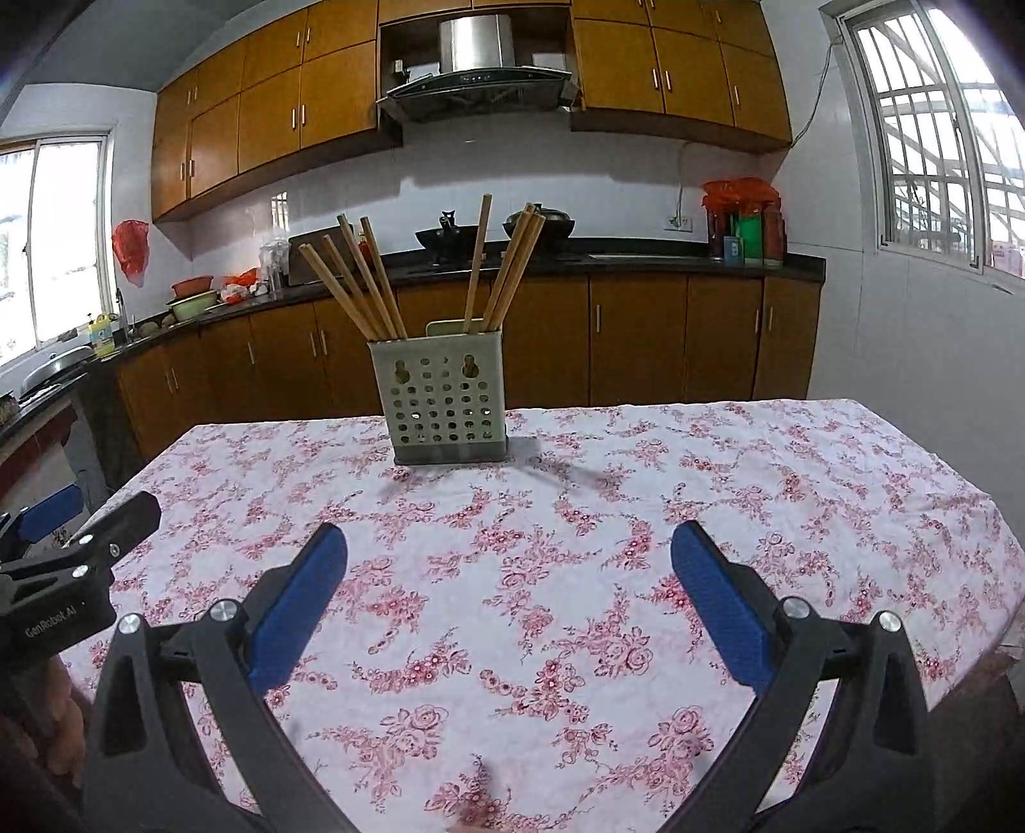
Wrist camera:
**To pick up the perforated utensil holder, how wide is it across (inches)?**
5.1 inches.

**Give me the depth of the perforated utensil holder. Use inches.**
15.4 inches.

